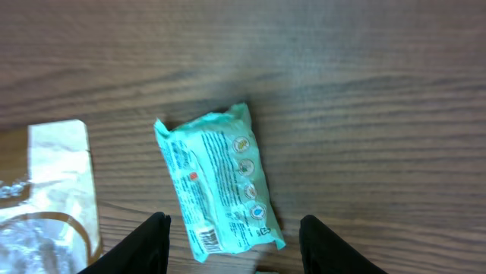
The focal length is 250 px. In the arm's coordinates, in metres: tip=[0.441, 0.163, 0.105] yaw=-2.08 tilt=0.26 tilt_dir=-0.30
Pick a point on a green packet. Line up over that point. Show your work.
Green packet: at (209, 148)
Spot straight below the gripper: (248, 162)
Gap right in the picture ≈ -0.028 m
Gap up in the picture ≈ 0.011 m
Picture right, in the arm's axes = (cos(yaw), sin(yaw)) = (cos(-2.08), sin(-2.08)) = (-0.487, -0.873)
Picture up, in the arm's axes = (-sin(yaw), cos(yaw)) = (0.873, -0.487)
Move = gap right * picture right + gap up * picture up = -0.028 * (-0.487, -0.873) + 0.011 * (0.873, -0.487) = (0.023, 0.019) m
Goal = tip + move = (0.441, 0.163) + (0.023, 0.019) = (0.464, 0.182) m
Length of the move = sqrt(0.023^2 + 0.019^2) = 0.030 m
Lined up to begin with (within 0.02 m)? 0.030 >= 0.02, so no
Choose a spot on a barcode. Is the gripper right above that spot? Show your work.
Barcode: at (208, 237)
Spot straight below the gripper: (248, 162)
Gap right in the picture ≈ -0.031 m
Gap up in the picture ≈ -0.063 m
Picture right, in the arm's axes = (cos(yaw), sin(yaw)) = (cos(-2.08), sin(-2.08)) = (-0.487, -0.873)
Picture up, in the arm's axes = (-sin(yaw), cos(yaw)) = (0.873, -0.487)
Move = gap right * picture right + gap up * picture up = -0.031 * (-0.487, -0.873) + (-0.063) * (0.873, -0.487) = (-0.040, 0.058) m
Goal = tip + move = (0.441, 0.163) + (-0.040, 0.058) = (0.401, 0.221) m
Length of the move = sqrt((-0.040)^2 + 0.058^2) = 0.070 m
Lined up (within 0.02 m)? 0.070 >= 0.02, so no
